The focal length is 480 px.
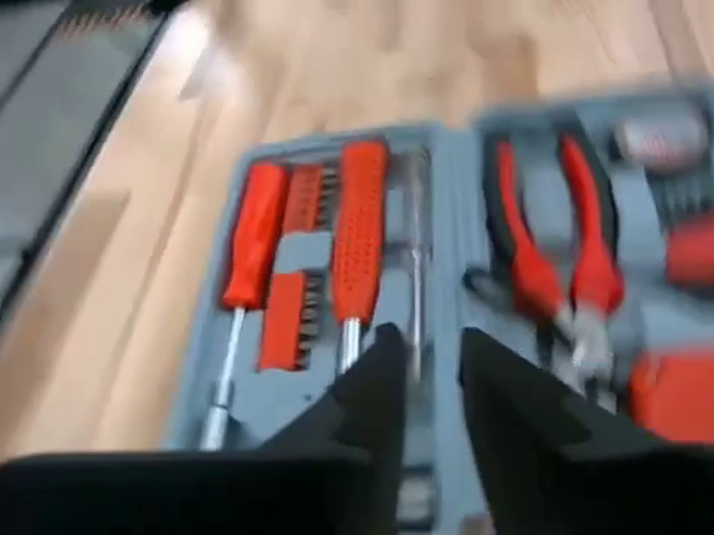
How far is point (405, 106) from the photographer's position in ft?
1.00

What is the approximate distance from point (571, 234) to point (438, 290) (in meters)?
0.06

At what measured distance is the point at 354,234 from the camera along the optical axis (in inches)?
9.04

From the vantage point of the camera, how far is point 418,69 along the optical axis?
12.59 inches

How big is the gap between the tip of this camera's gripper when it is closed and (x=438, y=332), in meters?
0.09

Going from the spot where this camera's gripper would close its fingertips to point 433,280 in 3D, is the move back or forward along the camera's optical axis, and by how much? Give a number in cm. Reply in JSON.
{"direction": "forward", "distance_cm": 10.1}

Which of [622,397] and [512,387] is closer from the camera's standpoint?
[512,387]

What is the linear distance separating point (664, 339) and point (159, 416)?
8.75 inches

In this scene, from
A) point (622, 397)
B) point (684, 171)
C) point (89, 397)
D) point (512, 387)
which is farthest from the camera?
point (89, 397)

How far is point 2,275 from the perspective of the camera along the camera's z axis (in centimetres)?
32.4

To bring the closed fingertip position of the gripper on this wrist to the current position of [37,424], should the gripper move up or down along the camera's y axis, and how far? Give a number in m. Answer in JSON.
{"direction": "down", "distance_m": 0.061}

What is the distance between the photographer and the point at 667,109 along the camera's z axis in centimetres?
22.6

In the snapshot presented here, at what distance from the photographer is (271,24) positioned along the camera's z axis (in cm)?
40.4

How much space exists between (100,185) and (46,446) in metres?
0.18

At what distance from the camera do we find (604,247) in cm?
19.4

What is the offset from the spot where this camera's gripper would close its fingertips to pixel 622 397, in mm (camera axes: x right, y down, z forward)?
(76, 28, 58)

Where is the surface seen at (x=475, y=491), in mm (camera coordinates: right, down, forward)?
(40, 76, 161)

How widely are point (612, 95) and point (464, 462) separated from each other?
21.6 centimetres

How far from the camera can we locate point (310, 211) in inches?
9.80

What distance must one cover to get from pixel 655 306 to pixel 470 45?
0.22 m

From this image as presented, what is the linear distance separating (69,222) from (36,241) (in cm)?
2.5

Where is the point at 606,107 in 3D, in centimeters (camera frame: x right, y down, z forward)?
(12.6, -8.1, 23.5)

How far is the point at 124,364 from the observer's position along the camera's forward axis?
0.857ft

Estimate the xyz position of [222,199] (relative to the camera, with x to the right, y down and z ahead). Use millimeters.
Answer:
(-83, -42, 309)

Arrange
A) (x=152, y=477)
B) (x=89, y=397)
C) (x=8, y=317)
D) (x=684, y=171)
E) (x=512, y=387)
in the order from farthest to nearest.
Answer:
1. (x=8, y=317)
2. (x=89, y=397)
3. (x=684, y=171)
4. (x=512, y=387)
5. (x=152, y=477)

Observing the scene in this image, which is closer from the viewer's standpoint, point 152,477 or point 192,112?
point 152,477

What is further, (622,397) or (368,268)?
(368,268)
